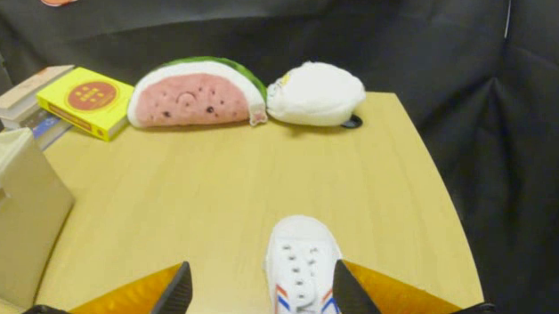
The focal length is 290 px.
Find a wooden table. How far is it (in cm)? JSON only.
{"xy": [224, 189], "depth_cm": 43.7}
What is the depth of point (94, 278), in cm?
28.1
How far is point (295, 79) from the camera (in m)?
0.545
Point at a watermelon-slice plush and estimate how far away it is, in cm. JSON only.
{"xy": [197, 95], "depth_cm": 54.4}
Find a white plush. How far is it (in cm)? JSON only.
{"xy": [315, 93], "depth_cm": 52.4}
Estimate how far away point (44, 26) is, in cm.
73.0
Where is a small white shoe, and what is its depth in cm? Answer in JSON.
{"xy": [303, 299], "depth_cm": 22.8}
